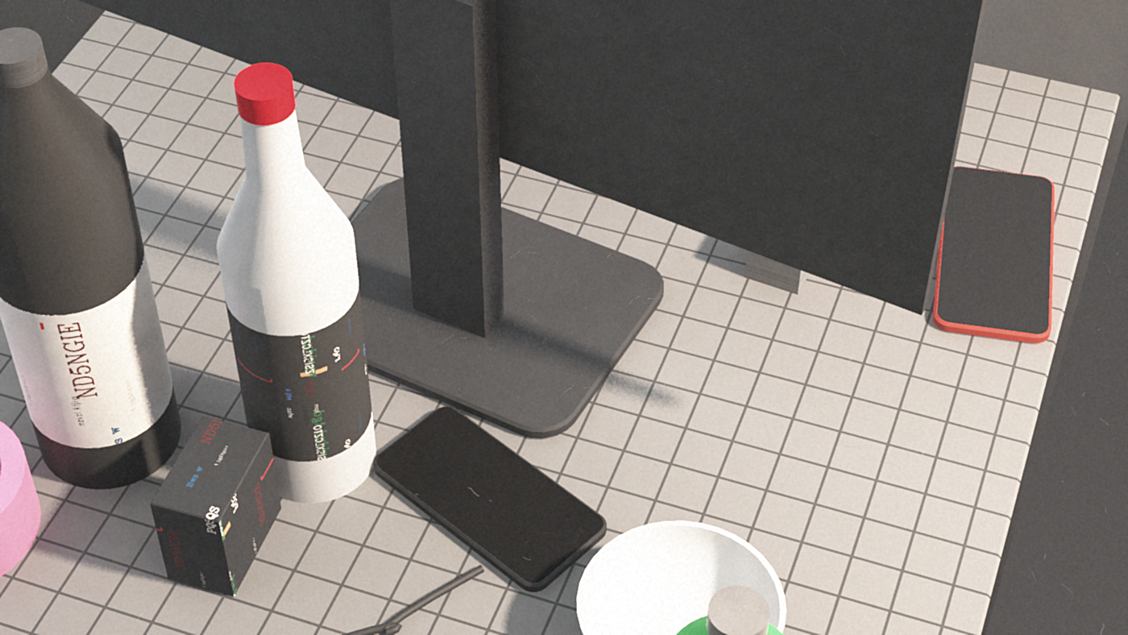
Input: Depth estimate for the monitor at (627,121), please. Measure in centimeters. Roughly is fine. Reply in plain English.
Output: 113 cm from the camera.
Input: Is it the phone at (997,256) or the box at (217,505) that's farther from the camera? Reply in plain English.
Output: I'd go with the phone.
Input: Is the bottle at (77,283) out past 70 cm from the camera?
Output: Yes
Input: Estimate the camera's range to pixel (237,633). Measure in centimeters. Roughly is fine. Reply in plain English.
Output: Roughly 114 cm.
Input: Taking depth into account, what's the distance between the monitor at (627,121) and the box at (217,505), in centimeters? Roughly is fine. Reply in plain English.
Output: Estimated: 32 cm.
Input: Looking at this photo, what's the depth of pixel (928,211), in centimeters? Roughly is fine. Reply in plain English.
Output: The camera is 106 cm from pixel (928,211).
